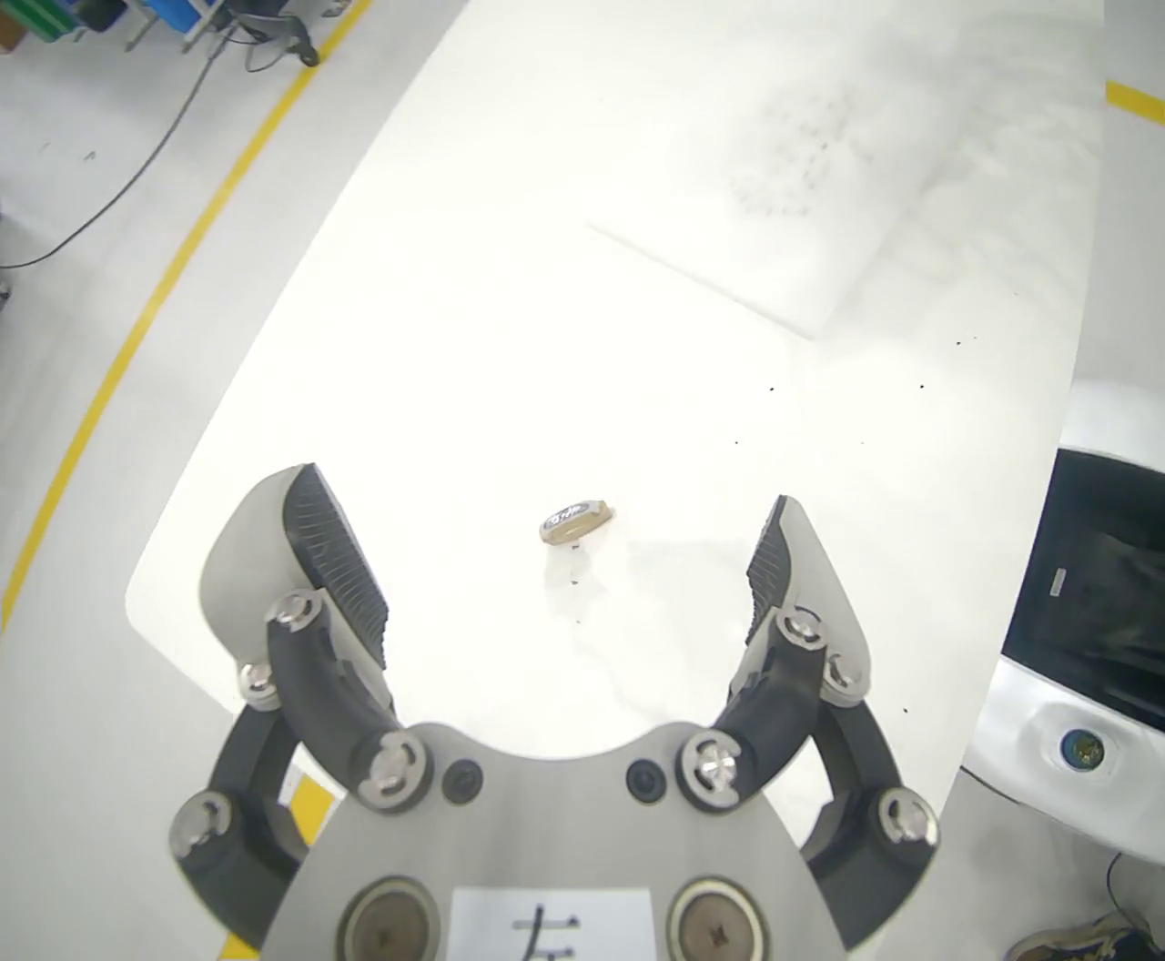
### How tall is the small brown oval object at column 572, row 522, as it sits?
0.040 metres.

